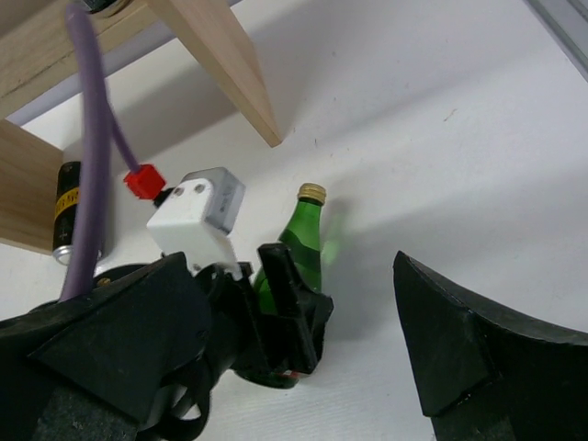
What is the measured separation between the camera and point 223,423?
35.7cm

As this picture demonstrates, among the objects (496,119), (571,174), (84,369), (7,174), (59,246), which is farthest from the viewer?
(7,174)

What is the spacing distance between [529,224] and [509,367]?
30.2 centimetres

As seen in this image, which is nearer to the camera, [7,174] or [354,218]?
[354,218]

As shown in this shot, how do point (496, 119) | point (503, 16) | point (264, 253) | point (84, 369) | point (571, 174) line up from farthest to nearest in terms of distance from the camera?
point (503, 16)
point (496, 119)
point (571, 174)
point (264, 253)
point (84, 369)

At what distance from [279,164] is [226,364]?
0.858 ft

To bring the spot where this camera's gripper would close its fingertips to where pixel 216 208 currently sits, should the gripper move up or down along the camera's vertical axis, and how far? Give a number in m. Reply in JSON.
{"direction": "up", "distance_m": 0.025}

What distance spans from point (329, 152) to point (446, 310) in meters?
0.343

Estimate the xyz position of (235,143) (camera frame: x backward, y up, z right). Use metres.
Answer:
(-0.480, 0.099, -0.087)

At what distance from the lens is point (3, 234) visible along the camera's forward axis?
478 millimetres

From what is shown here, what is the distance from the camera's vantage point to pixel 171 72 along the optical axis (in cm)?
58.9

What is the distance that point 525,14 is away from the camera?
0.390 meters

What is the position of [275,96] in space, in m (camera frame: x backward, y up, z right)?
(-0.484, 0.164, -0.035)

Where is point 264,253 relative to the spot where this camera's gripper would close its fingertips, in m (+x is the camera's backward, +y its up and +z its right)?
(-0.100, -0.005, -0.020)

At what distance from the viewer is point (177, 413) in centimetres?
19.4

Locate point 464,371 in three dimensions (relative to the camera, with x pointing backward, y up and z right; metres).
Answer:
(-0.084, -0.036, 0.038)

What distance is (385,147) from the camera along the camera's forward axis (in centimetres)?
39.6

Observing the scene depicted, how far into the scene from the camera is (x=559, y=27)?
1.224ft

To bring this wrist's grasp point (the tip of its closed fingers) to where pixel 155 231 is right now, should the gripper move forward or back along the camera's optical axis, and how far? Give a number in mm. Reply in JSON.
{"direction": "forward", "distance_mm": 90}

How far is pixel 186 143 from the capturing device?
0.515 metres

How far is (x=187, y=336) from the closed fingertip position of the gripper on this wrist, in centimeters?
5.3

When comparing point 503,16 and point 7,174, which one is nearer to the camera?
point 503,16

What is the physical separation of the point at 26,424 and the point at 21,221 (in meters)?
0.558

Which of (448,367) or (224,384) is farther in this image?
(224,384)

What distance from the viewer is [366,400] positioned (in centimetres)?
31.7

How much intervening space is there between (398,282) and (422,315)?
0.031 metres
